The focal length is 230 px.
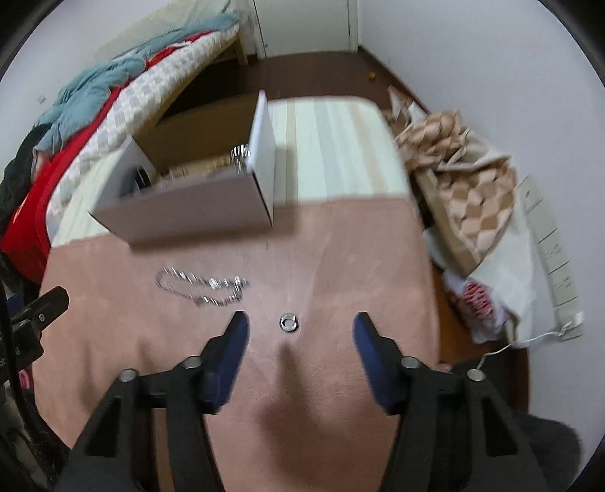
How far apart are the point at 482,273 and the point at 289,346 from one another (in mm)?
516

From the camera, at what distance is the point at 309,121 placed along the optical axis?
0.880ft

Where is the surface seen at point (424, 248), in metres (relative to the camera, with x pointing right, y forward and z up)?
(0.113, 0.192, 0.008)

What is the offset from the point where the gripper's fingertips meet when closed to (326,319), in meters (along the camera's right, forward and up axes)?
(0.018, 0.039, -0.010)

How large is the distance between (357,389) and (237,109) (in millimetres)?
281

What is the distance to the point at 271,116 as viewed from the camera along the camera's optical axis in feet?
0.940

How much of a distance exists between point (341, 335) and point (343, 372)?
0.028 meters

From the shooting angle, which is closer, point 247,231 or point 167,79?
point 247,231

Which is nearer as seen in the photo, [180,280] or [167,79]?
[180,280]

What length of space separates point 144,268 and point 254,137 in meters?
0.170

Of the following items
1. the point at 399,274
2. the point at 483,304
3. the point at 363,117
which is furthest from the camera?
the point at 483,304

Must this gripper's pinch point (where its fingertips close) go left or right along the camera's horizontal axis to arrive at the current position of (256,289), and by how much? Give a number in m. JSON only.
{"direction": "left", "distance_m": 0.037}

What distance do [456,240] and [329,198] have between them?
16.40 inches

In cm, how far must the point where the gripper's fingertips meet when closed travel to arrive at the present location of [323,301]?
4.8

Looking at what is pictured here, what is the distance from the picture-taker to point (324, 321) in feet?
0.552

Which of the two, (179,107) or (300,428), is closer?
(300,428)

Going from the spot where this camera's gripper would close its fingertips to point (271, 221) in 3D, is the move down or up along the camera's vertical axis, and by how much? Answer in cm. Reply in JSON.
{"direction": "up", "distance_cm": 6.8}

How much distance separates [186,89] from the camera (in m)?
1.423

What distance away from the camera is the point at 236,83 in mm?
1328

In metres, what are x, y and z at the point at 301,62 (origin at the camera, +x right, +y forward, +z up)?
(0.008, 1.412, 1.582)

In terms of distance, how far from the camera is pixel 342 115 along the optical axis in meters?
0.262

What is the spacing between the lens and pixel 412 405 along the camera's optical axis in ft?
0.176

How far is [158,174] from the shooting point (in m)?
0.262

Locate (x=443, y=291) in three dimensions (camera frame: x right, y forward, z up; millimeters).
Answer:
(414, 582, -101)

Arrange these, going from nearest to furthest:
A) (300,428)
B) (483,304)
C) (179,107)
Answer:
1. (300,428)
2. (483,304)
3. (179,107)

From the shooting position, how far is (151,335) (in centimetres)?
17.4

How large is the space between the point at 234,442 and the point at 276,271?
0.145 m
